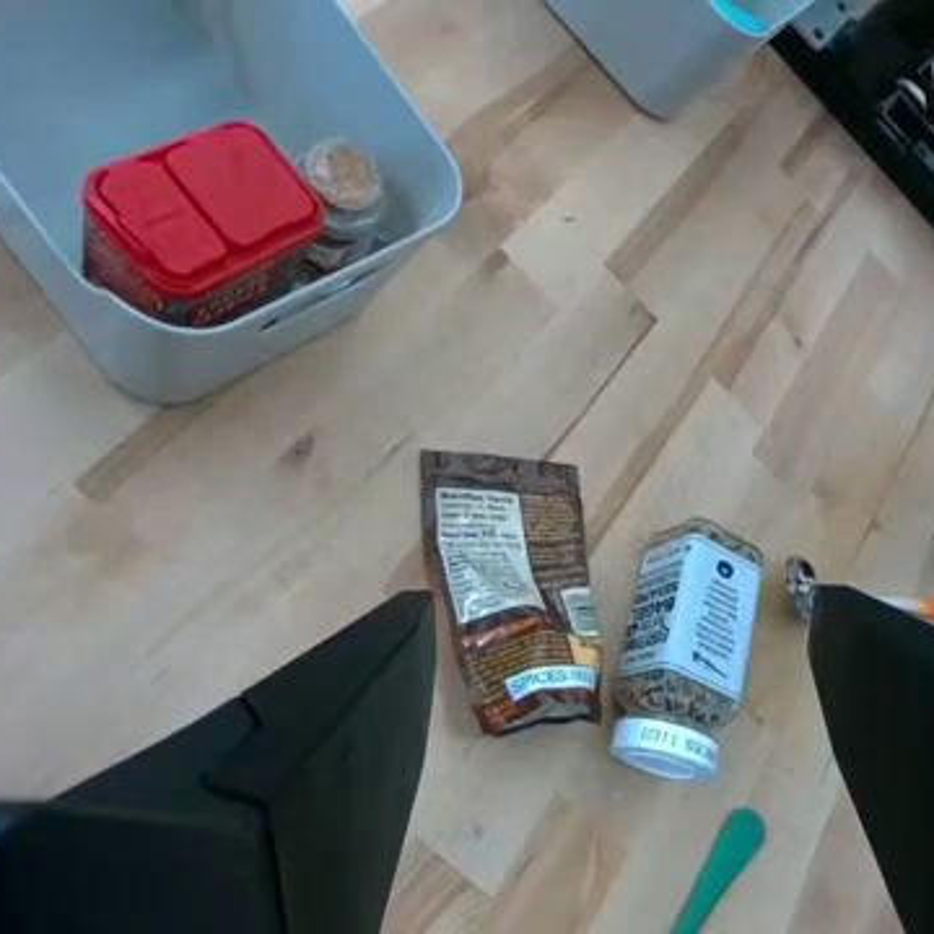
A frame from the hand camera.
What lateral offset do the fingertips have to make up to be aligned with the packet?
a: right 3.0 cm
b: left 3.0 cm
b
